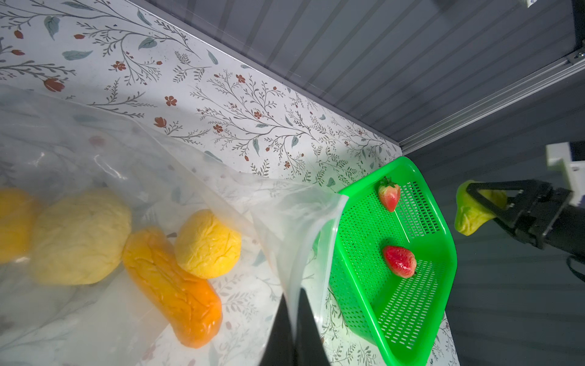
The distance between the lens and point (53, 45) is ten inches.
The range from the camera to the bag located at (94, 152) is nine inches.
Of point (52, 66) and point (191, 306), the one farther from the camera is point (52, 66).
The distance from the camera to point (398, 352) comes out to twelve inches.
From point (406, 222) to the bag located at (94, 152) it is twenty-five inches.
The estimated depth of point (406, 222) from the camera is twenty-two inches.
The estimated depth of point (149, 231) from the camera is eight inches.
